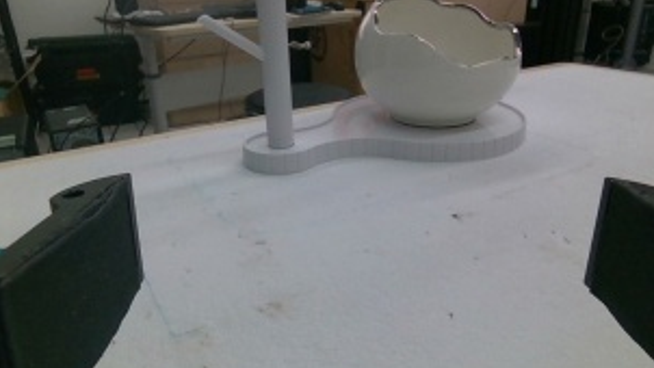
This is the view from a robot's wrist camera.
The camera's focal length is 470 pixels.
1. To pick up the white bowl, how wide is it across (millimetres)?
From the image, the width of the white bowl is estimated at 122mm.
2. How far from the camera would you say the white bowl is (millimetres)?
The white bowl lies at roughly 339mm from the camera.
